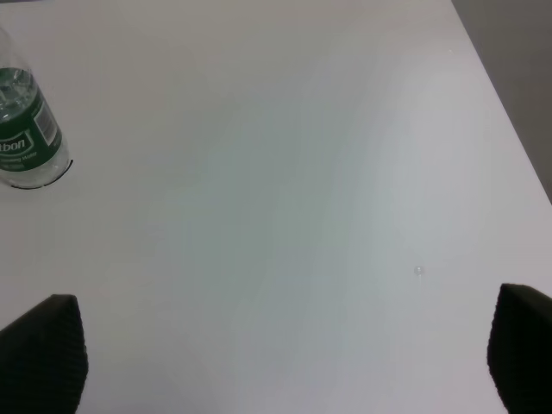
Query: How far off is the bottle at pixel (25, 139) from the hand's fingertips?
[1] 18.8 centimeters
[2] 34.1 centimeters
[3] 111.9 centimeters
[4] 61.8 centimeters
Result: [2] 34.1 centimeters
